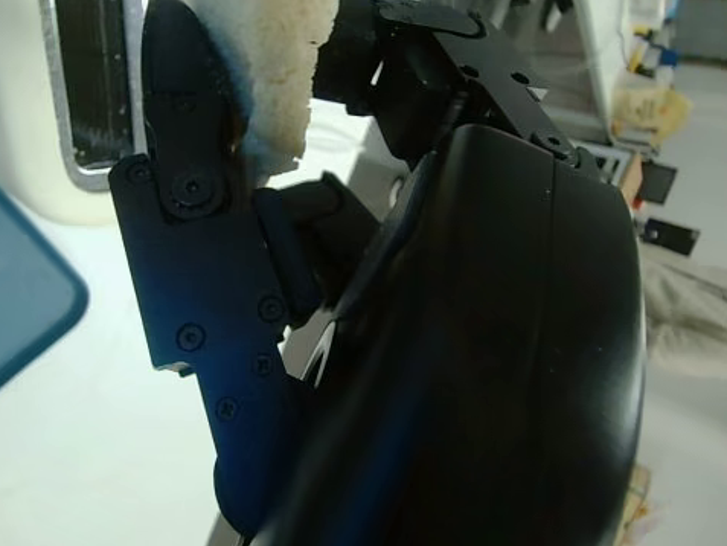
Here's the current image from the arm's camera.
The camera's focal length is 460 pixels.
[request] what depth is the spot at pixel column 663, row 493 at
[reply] about 10.6 ft
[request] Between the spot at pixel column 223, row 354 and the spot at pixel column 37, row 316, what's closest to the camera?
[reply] the spot at pixel column 223, row 354
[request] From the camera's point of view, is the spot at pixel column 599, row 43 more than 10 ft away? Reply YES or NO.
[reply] NO
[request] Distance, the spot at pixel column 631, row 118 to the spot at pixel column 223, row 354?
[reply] about 7.1 ft
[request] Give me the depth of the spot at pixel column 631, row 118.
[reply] about 6.1 ft
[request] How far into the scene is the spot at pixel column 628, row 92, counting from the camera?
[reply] about 5.8 ft
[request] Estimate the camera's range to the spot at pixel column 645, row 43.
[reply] about 6.0 ft
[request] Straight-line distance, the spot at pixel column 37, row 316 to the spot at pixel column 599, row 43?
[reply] about 5.4 ft
